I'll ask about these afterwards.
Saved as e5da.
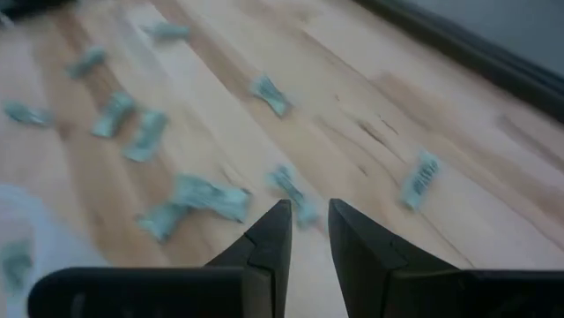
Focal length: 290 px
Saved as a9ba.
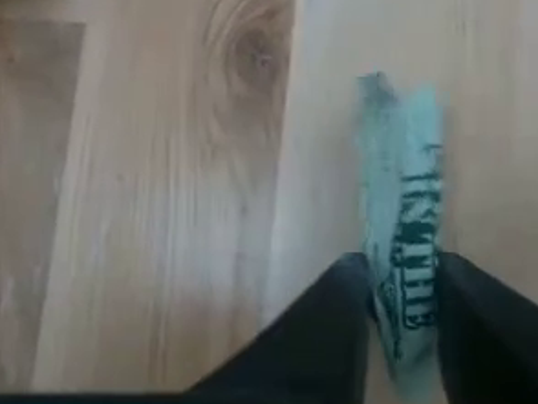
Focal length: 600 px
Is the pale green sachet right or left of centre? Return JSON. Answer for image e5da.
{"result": "left"}
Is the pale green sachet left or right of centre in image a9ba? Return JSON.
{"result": "right"}
